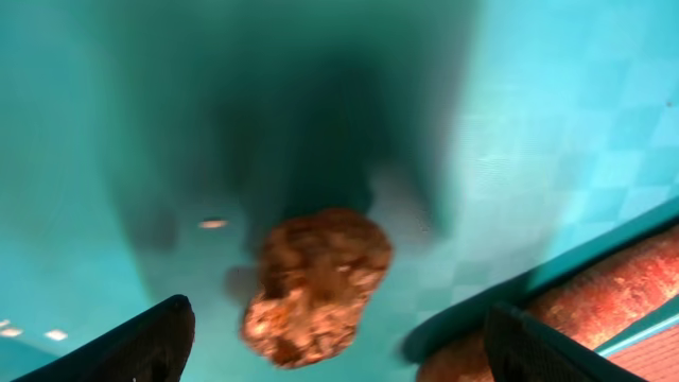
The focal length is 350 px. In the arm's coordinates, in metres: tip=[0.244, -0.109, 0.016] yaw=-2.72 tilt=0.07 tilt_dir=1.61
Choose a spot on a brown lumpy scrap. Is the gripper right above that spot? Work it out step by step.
Brown lumpy scrap: at (326, 254)
Where the gripper would land: (337, 311)
Offset right in the image ≈ -0.003 m
Offset up in the image ≈ 0.016 m
Image right, in the arm's axes = (cos(yaw), sin(yaw)) = (cos(-2.72), sin(-2.72)) = (-0.912, -0.409)
Image up, in the arm's axes = (-sin(yaw), cos(yaw)) = (0.409, -0.912)
Move = offset right × image right + offset up × image up = -0.003 × (-0.912, -0.409) + 0.016 × (0.409, -0.912) = (0.009, -0.013) m
New position = tip + move = (0.244, -0.109) + (0.009, -0.013) = (0.253, -0.122) m
Distance to move = √(0.009² + (-0.013)²) = 0.016 m
Lined up (within 0.02 m)? 0.016 < 0.02, so yes
